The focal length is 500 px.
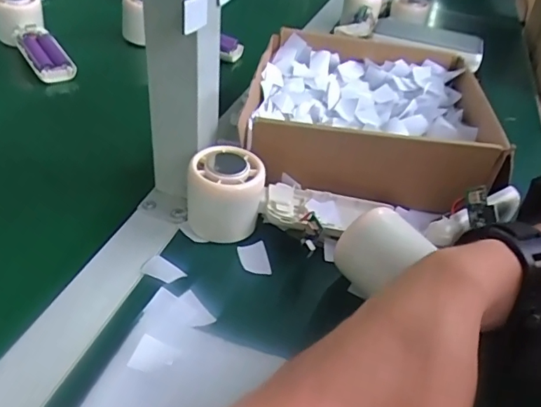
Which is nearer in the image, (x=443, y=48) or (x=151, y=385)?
(x=151, y=385)

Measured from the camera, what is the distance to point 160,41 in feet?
1.10

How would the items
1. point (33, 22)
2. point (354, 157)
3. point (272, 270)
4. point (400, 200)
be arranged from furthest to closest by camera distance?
point (33, 22) → point (400, 200) → point (354, 157) → point (272, 270)

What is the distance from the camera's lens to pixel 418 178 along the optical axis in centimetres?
42.1

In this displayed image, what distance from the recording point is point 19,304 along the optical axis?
0.71 metres

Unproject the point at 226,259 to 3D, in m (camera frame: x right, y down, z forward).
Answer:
(-0.032, 0.041, 0.362)

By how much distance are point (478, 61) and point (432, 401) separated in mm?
560

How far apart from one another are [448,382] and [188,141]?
26.4 centimetres

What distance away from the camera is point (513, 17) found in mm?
1020

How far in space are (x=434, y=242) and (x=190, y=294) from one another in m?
0.17

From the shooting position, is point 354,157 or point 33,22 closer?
point 354,157

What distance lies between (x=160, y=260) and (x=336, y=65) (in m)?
0.29

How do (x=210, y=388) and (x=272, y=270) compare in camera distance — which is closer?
(x=210, y=388)

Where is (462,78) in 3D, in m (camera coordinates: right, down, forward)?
(0.200, -0.130, 0.517)

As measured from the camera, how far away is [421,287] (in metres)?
0.21

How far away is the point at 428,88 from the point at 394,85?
0.03 metres

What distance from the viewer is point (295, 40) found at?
523mm

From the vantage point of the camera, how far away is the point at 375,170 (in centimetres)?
41.7

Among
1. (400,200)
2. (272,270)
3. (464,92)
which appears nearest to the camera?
(272,270)

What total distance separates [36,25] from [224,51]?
22.6cm

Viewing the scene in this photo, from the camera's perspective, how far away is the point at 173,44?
0.33 m

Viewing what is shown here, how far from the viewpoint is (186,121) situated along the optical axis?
373 mm

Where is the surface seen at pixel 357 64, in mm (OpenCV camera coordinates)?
(93, -148, 529)
